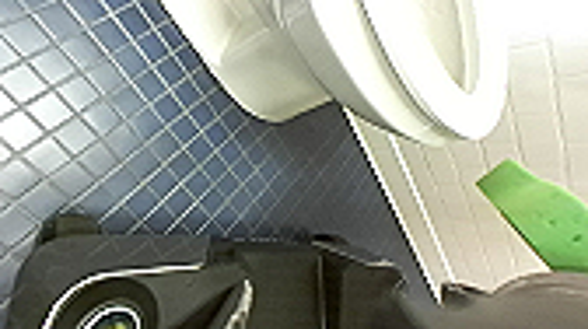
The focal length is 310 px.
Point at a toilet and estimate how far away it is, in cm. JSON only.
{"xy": [400, 57], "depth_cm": 34.7}
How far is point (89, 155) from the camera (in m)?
0.523
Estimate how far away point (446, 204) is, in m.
0.976
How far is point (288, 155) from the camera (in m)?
0.799
